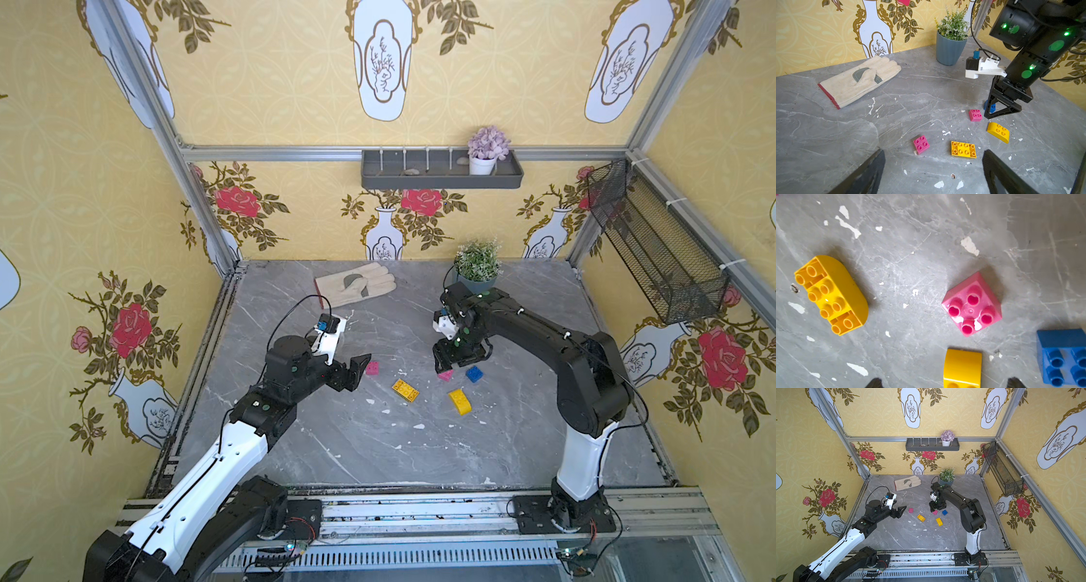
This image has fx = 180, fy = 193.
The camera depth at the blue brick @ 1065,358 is 12.6 centimetres.
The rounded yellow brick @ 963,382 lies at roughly 15.9 centimetres from the camera.
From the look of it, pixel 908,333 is 18.1 centimetres from the camera.
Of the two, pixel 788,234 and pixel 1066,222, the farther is pixel 788,234.
